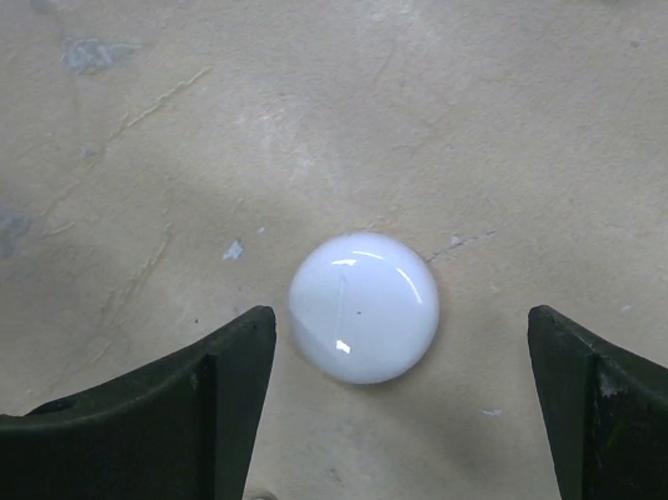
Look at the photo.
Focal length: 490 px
Q: Relative to my fingertips, how far to the side is the white round disc located at (364,294)? Answer in millimetres.
A: Left by 12 mm
Q: how far forward along the gripper's axis is the white round disc located at (364,294) relative to the finger tips
Answer in millimetres.
A: About 9 mm
